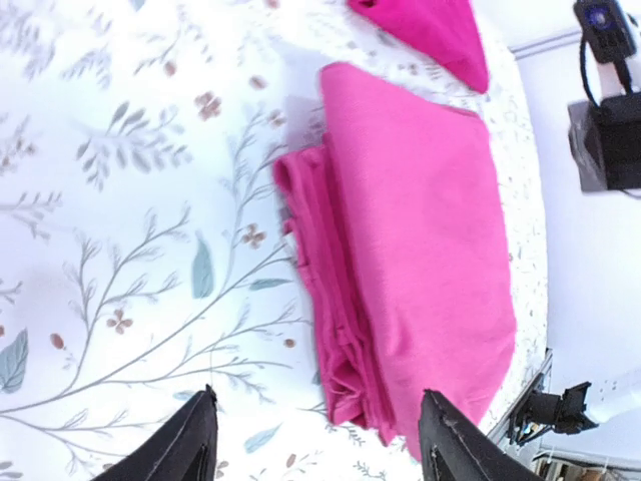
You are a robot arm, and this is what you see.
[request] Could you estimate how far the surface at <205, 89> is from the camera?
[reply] I'd say 176 millimeters.
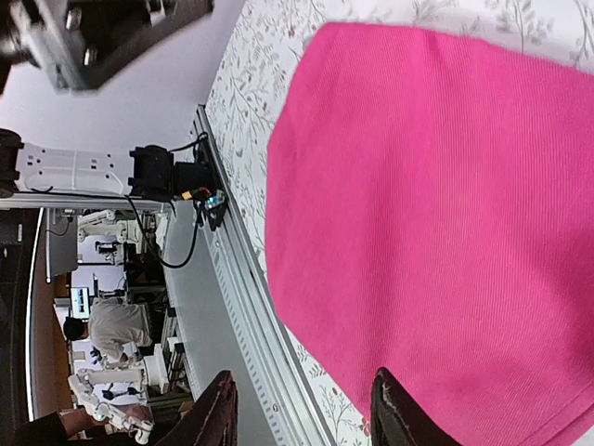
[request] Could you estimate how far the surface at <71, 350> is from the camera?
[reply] I'd say 2576 millimeters.
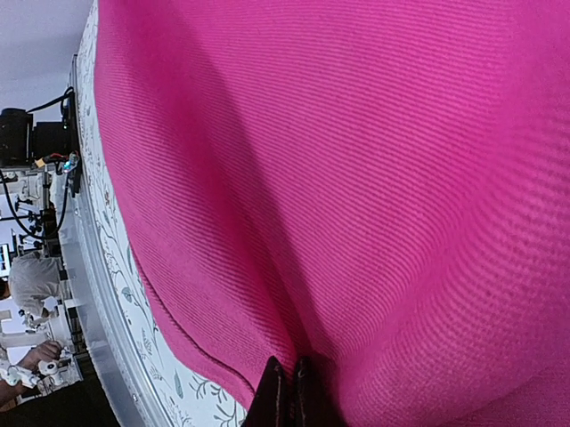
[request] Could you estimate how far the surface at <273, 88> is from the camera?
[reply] I'd say 89 millimeters.
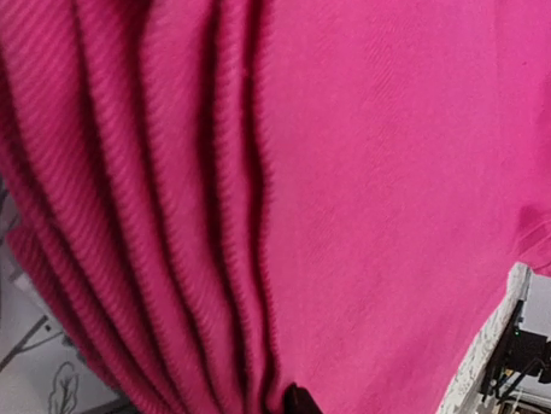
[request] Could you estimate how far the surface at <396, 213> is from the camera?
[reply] I'd say 143 millimeters.
